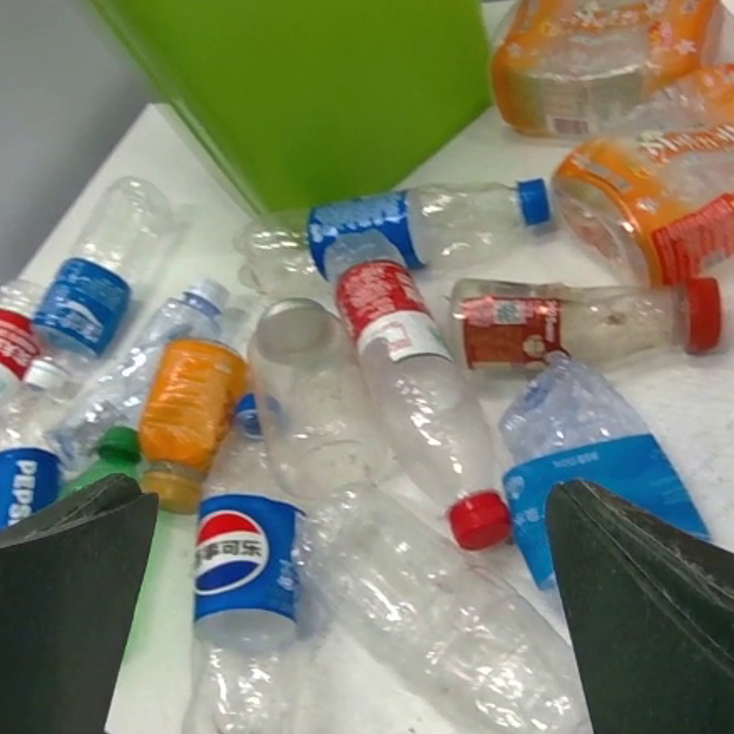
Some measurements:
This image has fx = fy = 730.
Should a stitched panorama frame go on the right or left edge to reveal more space on the side of the gripper opposite the blue cap at pixel 535,208?
=> left
In a sideways sweep starting at the far left edge of the camera view, does the gripper line up with the orange bottle at pixel 201,380 before or after its current spot?
=> before
To make space for a caption beside the orange bottle at pixel 201,380, away from the blue cap at pixel 535,208, should the image be padded on the right or left edge?
=> left
